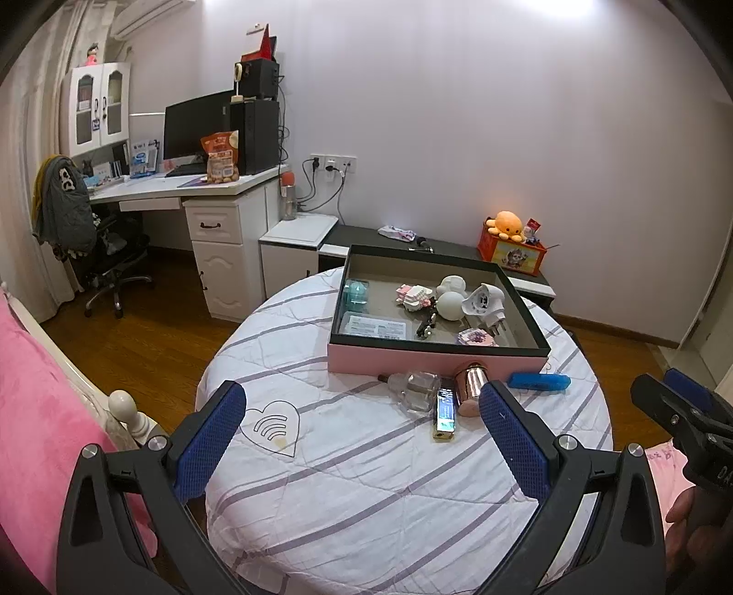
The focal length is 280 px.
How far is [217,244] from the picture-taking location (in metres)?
1.14

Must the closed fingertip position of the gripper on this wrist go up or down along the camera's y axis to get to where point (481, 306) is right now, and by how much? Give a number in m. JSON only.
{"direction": "up", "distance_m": 0.028}

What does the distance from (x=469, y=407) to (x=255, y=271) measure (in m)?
1.24

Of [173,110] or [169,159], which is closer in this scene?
[173,110]

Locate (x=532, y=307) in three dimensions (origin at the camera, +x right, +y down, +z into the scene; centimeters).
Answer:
(33.5, 1.1, 47.5)

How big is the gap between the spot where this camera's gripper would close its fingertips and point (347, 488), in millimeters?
156

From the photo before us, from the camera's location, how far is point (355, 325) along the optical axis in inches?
13.74

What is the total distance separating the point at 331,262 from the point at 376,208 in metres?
0.44

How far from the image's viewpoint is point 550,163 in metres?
1.14

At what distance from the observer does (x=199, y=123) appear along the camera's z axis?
1.15m

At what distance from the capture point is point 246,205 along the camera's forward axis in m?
1.10

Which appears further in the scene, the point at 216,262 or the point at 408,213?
the point at 408,213

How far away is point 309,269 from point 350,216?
0.43 m

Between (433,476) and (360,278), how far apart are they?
0.35 meters

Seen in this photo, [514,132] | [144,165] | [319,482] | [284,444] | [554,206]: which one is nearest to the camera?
[319,482]

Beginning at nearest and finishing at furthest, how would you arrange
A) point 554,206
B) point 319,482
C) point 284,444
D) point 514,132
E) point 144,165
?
point 319,482 → point 284,444 → point 514,132 → point 554,206 → point 144,165

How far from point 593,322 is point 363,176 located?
76.30 inches

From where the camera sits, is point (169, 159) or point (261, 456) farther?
point (169, 159)

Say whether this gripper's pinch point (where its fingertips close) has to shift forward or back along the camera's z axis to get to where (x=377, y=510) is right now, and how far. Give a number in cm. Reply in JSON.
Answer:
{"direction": "forward", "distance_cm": 6.6}

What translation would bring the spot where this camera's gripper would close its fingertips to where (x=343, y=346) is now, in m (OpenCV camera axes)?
(-0.018, 0.014, 0.177)

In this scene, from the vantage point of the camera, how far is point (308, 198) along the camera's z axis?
151.3cm

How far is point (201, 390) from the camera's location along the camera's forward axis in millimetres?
308

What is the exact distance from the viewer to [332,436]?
0.26 m

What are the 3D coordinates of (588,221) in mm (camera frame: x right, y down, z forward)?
(1385, -488, 1248)

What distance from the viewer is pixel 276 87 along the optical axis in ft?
3.54

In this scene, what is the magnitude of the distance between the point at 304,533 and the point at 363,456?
9.7cm

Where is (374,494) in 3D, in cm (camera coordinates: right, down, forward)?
(1.3, 17.2, 20.9)
